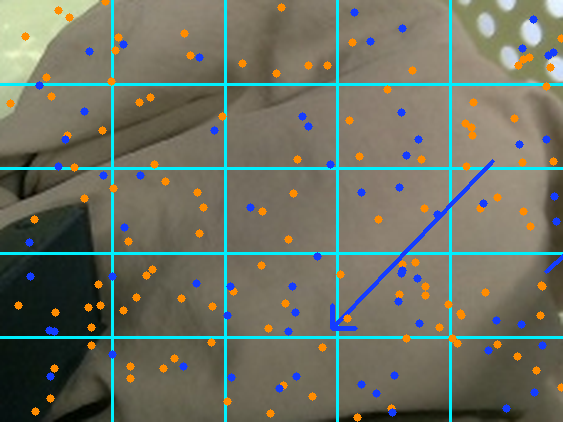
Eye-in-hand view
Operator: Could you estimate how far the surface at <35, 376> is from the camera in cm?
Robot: 7.3 cm
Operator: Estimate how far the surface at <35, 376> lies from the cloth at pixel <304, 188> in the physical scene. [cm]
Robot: 4.7 cm
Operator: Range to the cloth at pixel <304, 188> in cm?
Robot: 8.8 cm
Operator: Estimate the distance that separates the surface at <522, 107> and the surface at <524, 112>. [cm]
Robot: 0.1 cm
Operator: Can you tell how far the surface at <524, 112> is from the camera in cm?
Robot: 9.6 cm
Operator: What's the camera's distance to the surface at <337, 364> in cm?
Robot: 8.0 cm
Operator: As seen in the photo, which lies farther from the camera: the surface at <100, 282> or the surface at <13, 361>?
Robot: the surface at <100, 282>
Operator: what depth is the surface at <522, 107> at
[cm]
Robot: 9.6 cm
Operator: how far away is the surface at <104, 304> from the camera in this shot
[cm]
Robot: 9.2 cm
